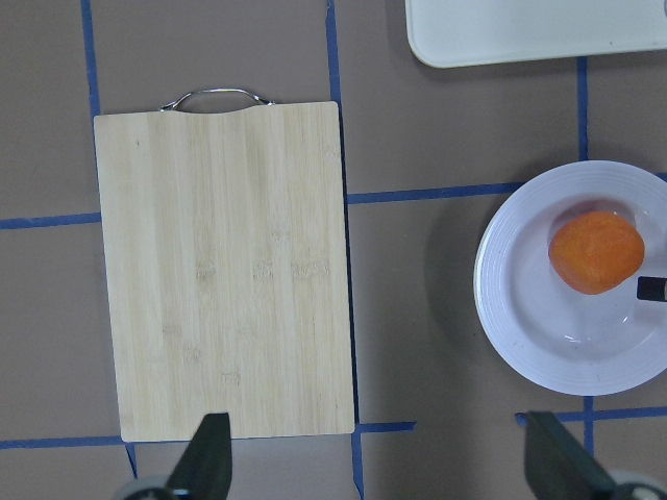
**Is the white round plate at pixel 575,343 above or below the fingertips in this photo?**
above

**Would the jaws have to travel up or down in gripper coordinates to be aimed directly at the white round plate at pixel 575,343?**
down

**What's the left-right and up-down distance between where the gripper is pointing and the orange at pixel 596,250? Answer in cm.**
20.9 cm to the right, 3.0 cm up

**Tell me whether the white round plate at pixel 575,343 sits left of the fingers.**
no

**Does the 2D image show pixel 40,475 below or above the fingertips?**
below

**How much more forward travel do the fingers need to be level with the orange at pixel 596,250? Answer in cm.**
26.1 cm

